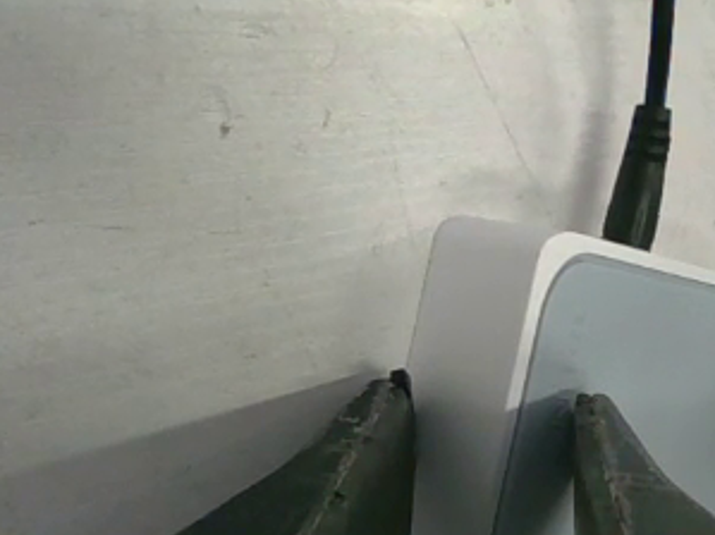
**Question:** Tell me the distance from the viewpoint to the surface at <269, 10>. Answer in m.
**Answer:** Approximately 0.131 m.

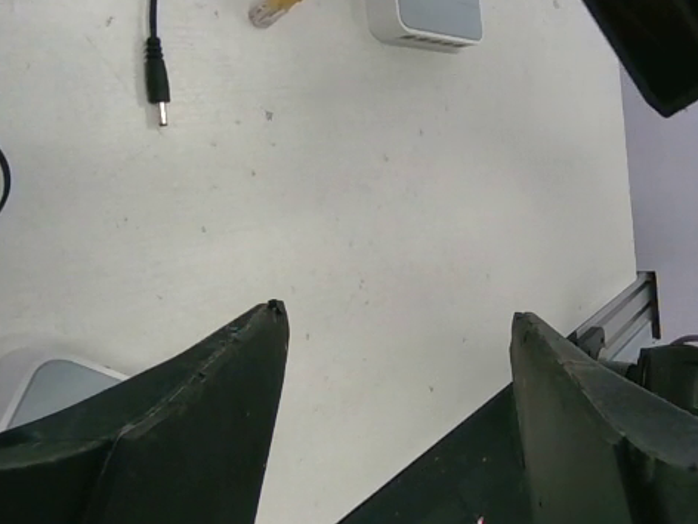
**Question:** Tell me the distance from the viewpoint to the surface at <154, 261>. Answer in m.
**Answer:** Approximately 0.275 m.

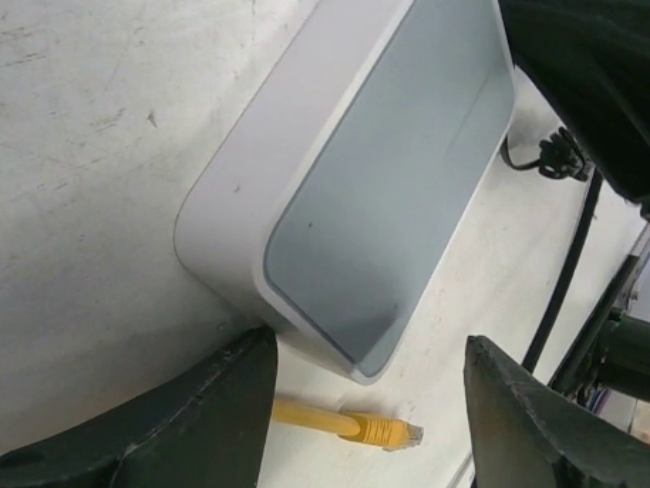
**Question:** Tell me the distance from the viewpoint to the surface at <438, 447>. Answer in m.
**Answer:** Approximately 0.271 m.

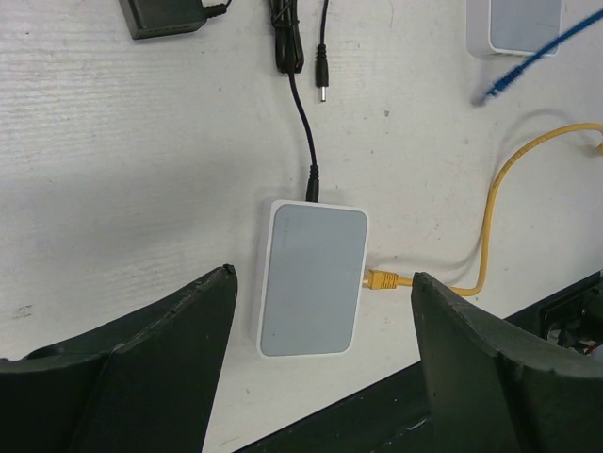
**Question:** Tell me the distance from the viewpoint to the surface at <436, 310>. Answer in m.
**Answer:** Approximately 0.108 m.

